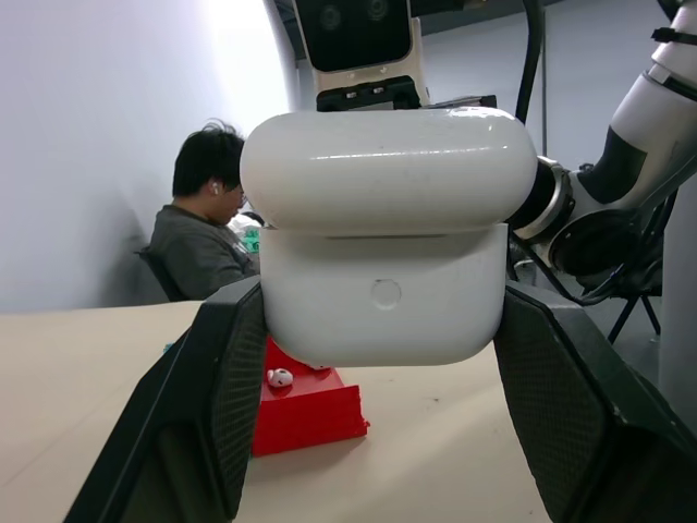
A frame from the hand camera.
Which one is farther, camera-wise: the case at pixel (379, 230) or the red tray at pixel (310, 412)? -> The red tray
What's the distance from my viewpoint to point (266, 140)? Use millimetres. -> 77 millimetres
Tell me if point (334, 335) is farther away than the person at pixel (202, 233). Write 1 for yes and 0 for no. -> 0
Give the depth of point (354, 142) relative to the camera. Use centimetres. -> 7.5 centimetres
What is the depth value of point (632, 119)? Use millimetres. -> 293 millimetres
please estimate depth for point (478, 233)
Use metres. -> 0.083 metres
